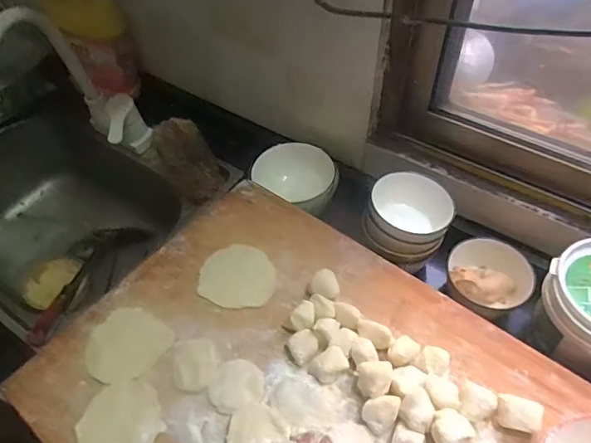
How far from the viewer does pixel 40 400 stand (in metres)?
0.492

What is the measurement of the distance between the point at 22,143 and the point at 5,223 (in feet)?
0.575

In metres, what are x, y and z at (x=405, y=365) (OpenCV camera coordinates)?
(0.115, 0.151, 0.498)

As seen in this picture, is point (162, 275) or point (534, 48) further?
point (534, 48)

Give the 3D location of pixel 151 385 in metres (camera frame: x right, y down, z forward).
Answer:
(-0.153, 0.174, 0.504)

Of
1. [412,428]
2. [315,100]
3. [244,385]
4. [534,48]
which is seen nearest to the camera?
[412,428]

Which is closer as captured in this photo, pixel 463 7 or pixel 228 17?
pixel 463 7

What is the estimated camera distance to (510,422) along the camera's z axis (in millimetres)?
452

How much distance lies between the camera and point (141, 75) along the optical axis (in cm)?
96.8

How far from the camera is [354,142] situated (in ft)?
2.467

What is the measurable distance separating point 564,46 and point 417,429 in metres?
0.725

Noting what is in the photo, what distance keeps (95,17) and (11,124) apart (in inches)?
12.61

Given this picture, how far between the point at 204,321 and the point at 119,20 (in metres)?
0.655

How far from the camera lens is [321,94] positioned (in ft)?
2.442

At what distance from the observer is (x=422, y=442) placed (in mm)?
443

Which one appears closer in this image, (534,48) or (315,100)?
(315,100)

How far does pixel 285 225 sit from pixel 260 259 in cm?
6.4

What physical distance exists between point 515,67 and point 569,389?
0.590m

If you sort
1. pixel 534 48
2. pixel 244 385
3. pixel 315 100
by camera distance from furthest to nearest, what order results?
pixel 534 48
pixel 315 100
pixel 244 385

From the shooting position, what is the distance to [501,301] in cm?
64.5

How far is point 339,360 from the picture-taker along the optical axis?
1.651 ft

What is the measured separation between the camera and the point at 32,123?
1.013 meters

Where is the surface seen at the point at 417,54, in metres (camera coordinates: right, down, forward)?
(0.156, -0.213, 0.606)
